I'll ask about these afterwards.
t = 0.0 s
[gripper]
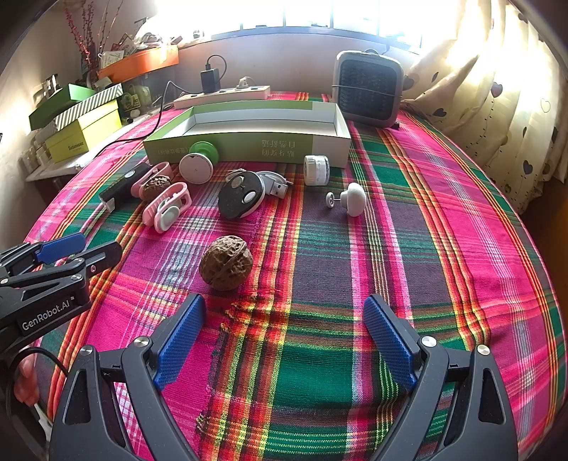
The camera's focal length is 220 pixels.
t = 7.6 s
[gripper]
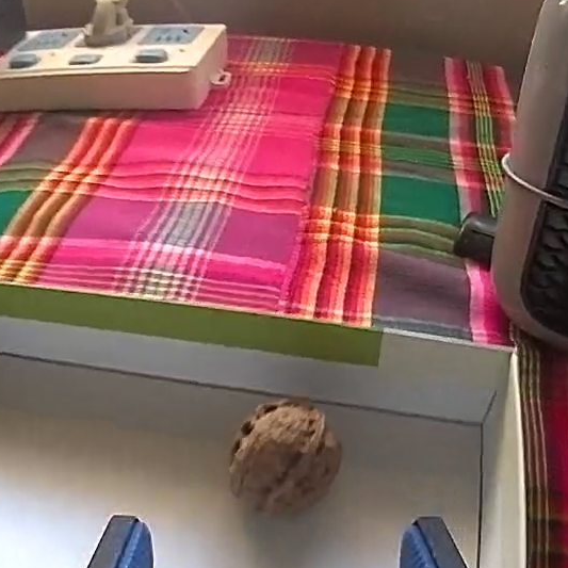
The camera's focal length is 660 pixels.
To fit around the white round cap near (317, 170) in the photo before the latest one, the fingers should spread 0.022 m.
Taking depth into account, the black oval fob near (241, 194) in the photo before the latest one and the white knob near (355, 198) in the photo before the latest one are 0.084 m apart.
